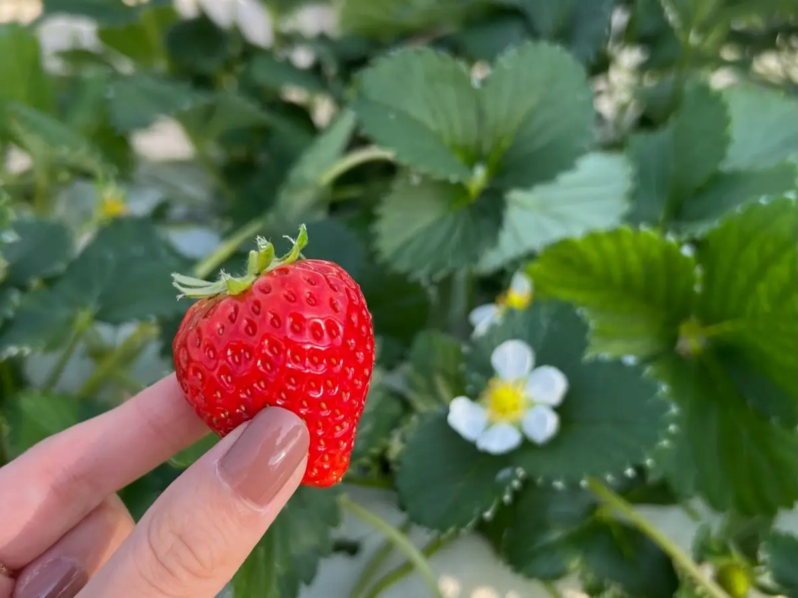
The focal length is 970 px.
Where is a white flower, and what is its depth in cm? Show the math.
Position in the image: (511, 402)
Endpoints: (469, 441), (552, 366)
Size in the image = sqrt((552 - 469)^2 + (441 - 366)^2) = 112 px
Actual size ≈ 2.6 cm
Depth = focal length * actual size / size in the image = 970 * 2.6 / 112 = 22.5 cm
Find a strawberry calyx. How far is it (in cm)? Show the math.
Position in the image: (253, 270)
Endpoints: (179, 296), (306, 243)
Size in the image = sqrt((306 - 179)^2 + (296 - 243)^2) = 138 px
Actual size ≈ 2.5 cm
Depth = focal length * actual size / size in the image = 970 * 2.5 / 138 = 17.6 cm
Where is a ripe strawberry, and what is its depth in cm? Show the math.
Position in the image: (280, 350)
Endpoints: (184, 276), (354, 434)
Size in the image = sqrt((354 - 184)^2 + (434 - 276)^2) = 232 px
Actual size ≈ 4.2 cm
Depth = focal length * actual size / size in the image = 970 * 4.2 / 232 = 17.6 cm
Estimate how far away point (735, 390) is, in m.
0.242
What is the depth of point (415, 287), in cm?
26.7
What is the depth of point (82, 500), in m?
0.222
